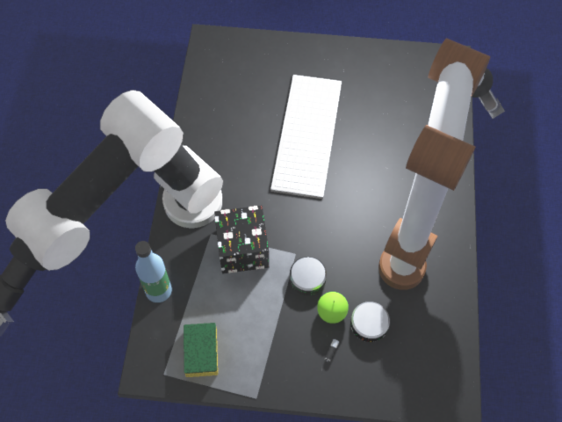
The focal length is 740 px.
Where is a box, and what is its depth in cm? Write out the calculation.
Pixel: (241, 239)
Opposite edges: (238, 209), (246, 270)
Size in pixels = √((246 − 238)² + (270 − 209)²) = 62 px
Real size ≈ 14.2 cm
Depth = focal length × real size / size in pixels = 740 × 14.2 / 62 = 169.5 cm
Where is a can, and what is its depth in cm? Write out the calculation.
Pixel: (307, 275)
Opposite edges: (308, 257), (308, 294)
Size in pixels = 294 − 257 = 37 px
Real size ≈ 8.8 cm
Depth = focal length × real size / size in pixels = 740 × 8.8 / 37 = 176.0 cm
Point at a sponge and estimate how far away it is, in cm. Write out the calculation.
Pixel: (200, 350)
Opposite edges: (200, 323), (200, 375)
Size in pixels = 375 − 323 = 52 px
Real size ≈ 11.3 cm
Depth = focal length × real size / size in pixels = 740 × 11.3 / 52 = 160.8 cm
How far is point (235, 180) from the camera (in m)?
1.840
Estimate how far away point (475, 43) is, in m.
2.866
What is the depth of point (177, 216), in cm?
175.2
